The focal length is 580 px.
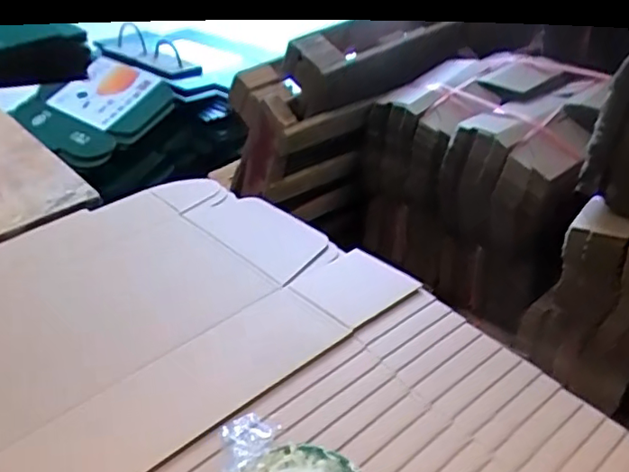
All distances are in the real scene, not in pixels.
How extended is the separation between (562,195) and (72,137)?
1.549 metres

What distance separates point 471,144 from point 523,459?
65.6cm

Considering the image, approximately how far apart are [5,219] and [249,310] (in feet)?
1.568

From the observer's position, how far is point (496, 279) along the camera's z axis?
1.217 m

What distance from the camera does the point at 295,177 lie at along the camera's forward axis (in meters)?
1.349

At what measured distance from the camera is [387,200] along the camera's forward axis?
4.501 feet

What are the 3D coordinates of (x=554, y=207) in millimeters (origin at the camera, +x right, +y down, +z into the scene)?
(423, -50, 1014)

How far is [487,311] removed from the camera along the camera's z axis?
4.191 ft

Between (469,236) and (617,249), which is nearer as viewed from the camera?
(617,249)

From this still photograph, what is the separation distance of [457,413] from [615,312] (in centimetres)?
44.1

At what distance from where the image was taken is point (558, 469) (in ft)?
1.909

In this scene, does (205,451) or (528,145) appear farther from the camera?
(528,145)

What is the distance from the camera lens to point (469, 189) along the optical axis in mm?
1172

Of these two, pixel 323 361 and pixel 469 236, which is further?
pixel 469 236

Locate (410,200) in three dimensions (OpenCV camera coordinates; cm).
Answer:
(22.1, -8.2, 132.5)

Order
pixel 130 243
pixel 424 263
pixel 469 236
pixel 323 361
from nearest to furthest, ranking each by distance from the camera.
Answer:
pixel 323 361 → pixel 130 243 → pixel 469 236 → pixel 424 263

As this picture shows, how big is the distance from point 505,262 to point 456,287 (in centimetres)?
18.2

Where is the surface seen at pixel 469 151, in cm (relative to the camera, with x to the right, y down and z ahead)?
(29.9, -16.3, 111.4)

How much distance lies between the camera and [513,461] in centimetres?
58.9

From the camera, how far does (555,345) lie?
1.090 meters

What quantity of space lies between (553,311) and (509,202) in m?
0.218

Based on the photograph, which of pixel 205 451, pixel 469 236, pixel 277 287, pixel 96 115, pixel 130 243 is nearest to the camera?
pixel 205 451

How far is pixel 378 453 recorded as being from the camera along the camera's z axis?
59.9 cm
